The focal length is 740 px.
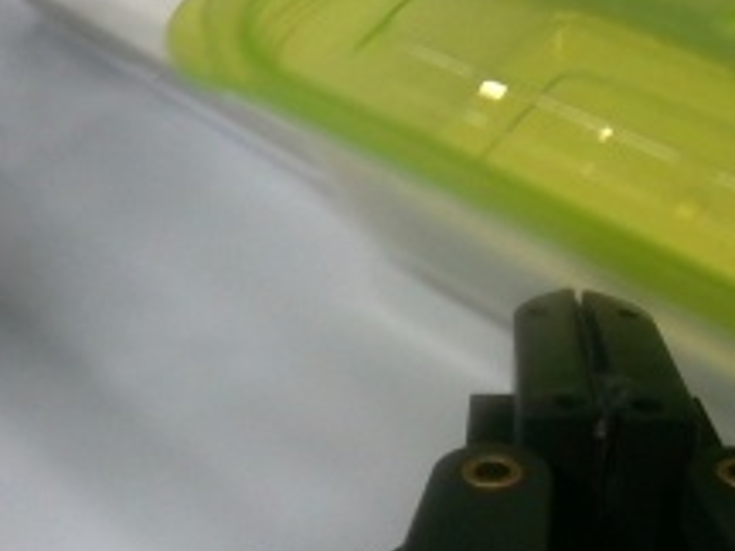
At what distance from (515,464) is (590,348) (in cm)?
2.0

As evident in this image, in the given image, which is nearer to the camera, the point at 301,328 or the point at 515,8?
the point at 301,328

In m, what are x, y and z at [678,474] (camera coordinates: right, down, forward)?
(0.032, 0.020, 0.070)

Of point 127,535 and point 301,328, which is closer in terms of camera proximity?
point 127,535

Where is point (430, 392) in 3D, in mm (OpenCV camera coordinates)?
(13, 24, 152)

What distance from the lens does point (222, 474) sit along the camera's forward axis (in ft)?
0.496

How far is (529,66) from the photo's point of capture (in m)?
0.188

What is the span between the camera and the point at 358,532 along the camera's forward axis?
13.8 cm

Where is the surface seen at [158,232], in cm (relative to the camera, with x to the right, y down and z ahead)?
(-4.9, -1.0, 19.3)

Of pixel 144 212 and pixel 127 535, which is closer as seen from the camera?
pixel 127 535

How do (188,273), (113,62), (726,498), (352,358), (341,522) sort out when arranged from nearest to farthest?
(726,498) → (341,522) → (352,358) → (188,273) → (113,62)

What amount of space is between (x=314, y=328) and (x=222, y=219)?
42mm

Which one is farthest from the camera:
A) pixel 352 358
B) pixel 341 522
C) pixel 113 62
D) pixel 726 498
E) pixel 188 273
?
pixel 113 62

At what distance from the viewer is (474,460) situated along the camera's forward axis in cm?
7.2

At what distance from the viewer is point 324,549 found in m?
0.138

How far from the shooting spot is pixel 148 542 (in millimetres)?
146

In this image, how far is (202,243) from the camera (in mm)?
188

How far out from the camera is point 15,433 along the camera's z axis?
166 mm

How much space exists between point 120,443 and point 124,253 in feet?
0.167

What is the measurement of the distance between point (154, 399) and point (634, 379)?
116 millimetres

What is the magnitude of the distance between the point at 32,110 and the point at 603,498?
0.675 feet

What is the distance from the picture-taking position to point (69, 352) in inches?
6.93
